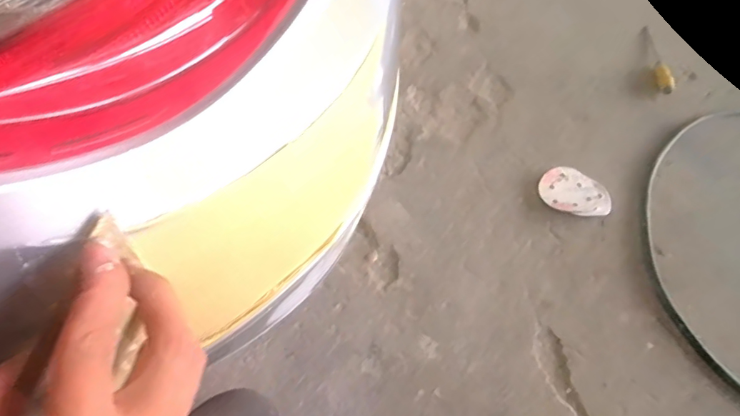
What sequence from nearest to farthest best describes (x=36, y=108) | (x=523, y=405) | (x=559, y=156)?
1. (x=36, y=108)
2. (x=523, y=405)
3. (x=559, y=156)

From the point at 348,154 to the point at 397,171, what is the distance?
683mm

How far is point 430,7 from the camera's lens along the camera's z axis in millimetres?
1341

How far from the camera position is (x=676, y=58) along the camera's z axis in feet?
4.083

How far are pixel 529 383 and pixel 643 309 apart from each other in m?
0.263

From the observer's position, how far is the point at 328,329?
856 millimetres

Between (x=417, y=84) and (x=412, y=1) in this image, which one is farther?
(x=412, y=1)

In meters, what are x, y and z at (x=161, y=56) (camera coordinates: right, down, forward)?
(-0.094, -0.069, 0.214)

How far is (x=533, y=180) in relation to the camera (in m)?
1.032

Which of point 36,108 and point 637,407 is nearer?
point 36,108

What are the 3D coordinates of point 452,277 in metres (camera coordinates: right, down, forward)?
(0.159, 0.134, 0.914)

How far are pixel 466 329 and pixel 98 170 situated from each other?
2.443ft

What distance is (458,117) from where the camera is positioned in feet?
3.706

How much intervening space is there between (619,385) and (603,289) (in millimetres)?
172

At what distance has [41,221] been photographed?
19.9cm

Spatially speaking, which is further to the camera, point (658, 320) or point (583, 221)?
point (583, 221)

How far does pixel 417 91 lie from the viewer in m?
1.171

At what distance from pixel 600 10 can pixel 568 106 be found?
38.7 centimetres

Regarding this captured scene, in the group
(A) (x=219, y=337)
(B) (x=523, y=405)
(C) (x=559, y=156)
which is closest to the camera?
(A) (x=219, y=337)

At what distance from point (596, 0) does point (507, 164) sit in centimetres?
66.1

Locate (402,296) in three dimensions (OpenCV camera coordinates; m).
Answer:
(0.061, 0.168, 0.895)

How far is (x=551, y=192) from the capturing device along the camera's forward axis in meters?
0.997

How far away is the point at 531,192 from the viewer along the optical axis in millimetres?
1013
